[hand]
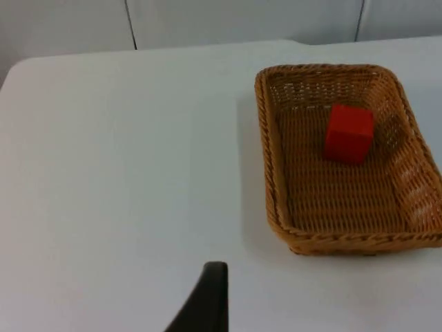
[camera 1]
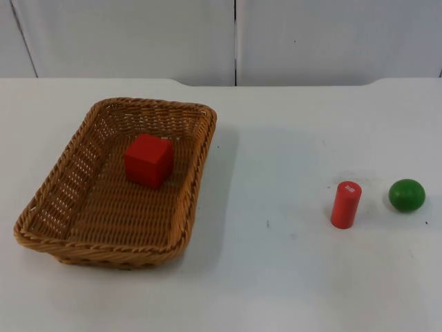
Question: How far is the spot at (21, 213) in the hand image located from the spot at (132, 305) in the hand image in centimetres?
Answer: 18.6 cm

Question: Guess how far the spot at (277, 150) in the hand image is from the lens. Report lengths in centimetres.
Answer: 51.6 cm

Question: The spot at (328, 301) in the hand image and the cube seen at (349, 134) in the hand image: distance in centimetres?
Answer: 19.2 cm

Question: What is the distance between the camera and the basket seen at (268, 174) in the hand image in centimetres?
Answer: 45.4 cm

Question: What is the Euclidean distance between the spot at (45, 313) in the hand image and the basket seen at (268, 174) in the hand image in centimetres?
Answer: 26.3 cm

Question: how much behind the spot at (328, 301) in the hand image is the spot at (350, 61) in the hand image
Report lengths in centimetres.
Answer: 29.0 cm

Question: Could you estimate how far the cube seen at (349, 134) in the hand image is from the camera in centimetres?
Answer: 49.6 cm

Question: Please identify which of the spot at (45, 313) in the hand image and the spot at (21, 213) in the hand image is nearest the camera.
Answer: The spot at (45, 313) in the hand image

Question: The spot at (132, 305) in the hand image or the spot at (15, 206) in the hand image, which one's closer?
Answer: The spot at (132, 305) in the hand image

